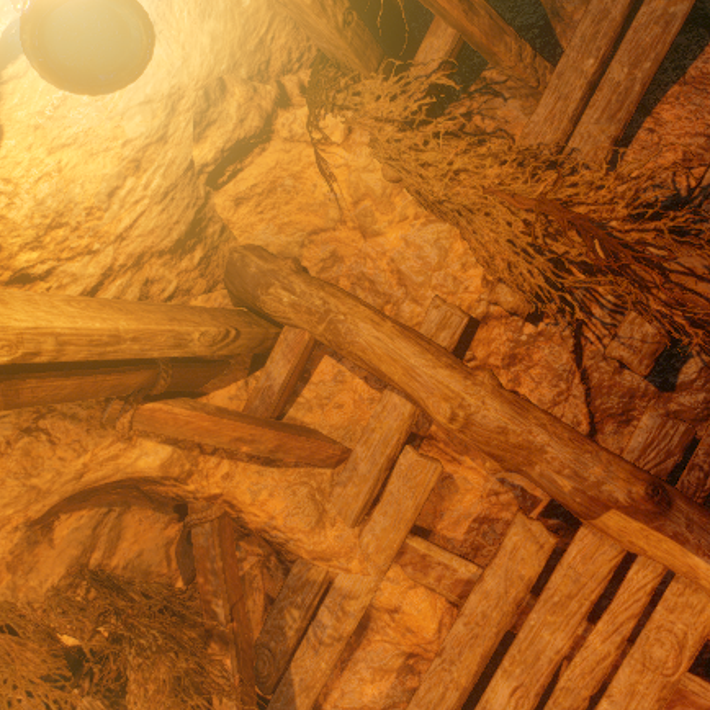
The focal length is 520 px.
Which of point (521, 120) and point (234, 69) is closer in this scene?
point (234, 69)

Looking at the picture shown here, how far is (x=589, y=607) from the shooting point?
275 centimetres

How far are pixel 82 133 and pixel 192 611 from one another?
2671 millimetres

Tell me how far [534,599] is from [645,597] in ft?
1.89

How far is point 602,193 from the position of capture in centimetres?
226

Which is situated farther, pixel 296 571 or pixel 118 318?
pixel 296 571

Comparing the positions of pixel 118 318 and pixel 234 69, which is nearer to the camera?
pixel 118 318

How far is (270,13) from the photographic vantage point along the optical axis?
2534mm

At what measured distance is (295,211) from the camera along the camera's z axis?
3228 mm

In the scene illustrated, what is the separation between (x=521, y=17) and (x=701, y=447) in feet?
9.42

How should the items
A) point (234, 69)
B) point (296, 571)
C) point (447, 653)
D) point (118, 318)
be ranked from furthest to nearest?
1. point (296, 571)
2. point (447, 653)
3. point (234, 69)
4. point (118, 318)

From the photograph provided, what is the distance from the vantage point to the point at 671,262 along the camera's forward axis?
2.22 m

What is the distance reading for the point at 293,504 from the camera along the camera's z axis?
10.7 ft

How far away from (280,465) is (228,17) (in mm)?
2446

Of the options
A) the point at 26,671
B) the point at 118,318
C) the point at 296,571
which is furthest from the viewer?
the point at 296,571

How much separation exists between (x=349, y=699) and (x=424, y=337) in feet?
7.62

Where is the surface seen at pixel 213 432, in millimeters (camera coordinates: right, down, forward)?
(-749, 400, 3033)

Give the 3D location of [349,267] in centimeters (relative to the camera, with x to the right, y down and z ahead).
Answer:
(-2, -59, 339)

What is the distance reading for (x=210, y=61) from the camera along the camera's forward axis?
7.84 ft

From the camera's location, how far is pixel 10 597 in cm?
304

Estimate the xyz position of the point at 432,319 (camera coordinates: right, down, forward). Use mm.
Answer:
(466, -219, 3025)

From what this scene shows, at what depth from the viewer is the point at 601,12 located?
8.51 feet

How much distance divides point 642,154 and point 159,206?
2.58m
